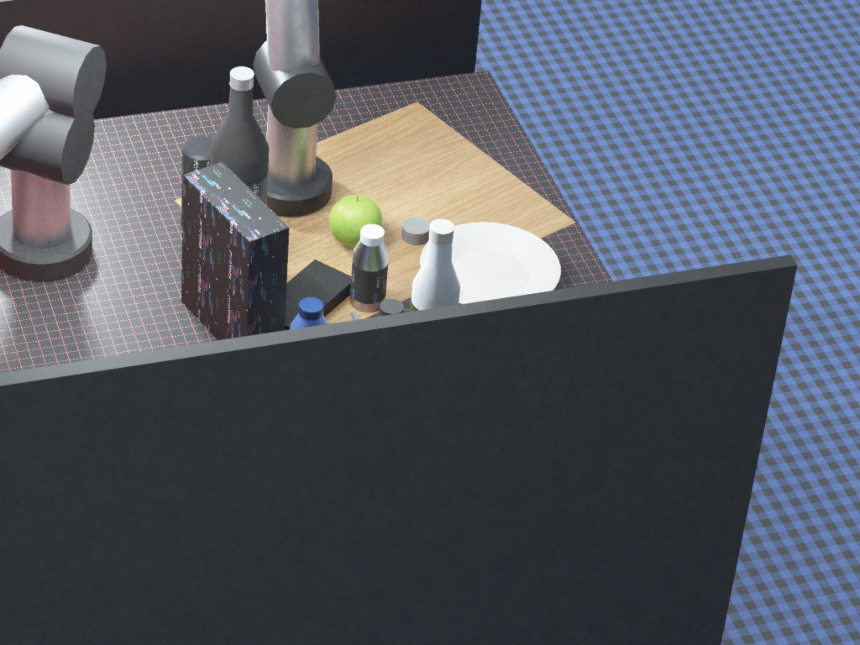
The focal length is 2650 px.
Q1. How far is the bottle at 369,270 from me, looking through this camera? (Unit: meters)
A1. Looks like 3.43m.

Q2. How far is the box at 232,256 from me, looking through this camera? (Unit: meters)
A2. Looks like 3.30m.

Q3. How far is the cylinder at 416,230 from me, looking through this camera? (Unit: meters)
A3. Looks like 3.59m.

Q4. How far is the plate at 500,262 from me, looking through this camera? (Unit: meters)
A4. Looks like 3.57m.

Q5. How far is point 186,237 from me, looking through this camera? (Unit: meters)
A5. Looks like 3.39m.

